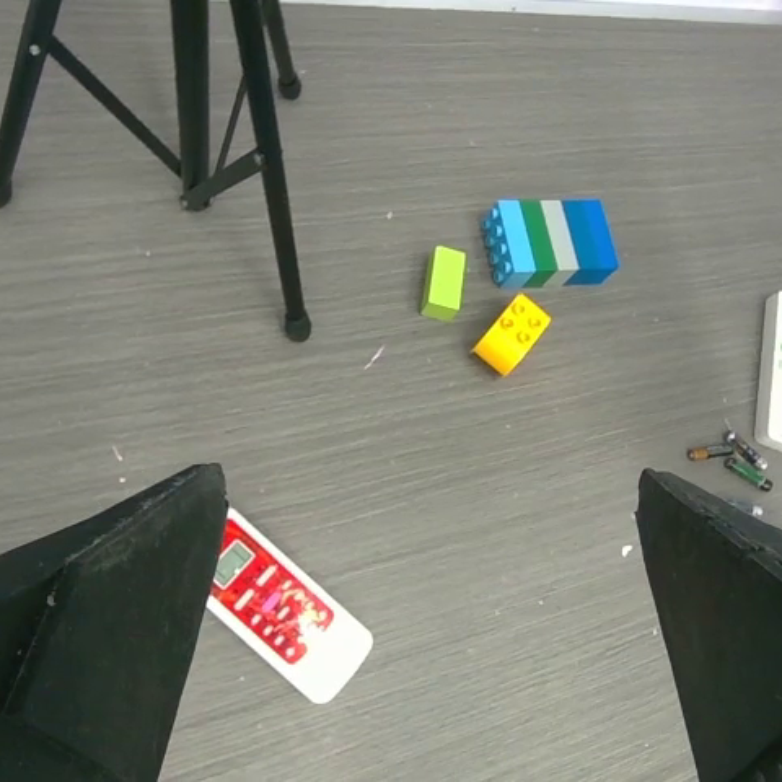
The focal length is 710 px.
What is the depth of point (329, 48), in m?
0.601
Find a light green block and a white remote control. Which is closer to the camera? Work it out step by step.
Light green block: at (443, 285), depth ≈ 53.4 cm
White remote control: at (779, 422), depth ≈ 60.2 cm
Depths: 53.4 < 60.2
Closer to the camera: light green block
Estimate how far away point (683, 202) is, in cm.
67.1
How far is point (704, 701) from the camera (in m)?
0.110
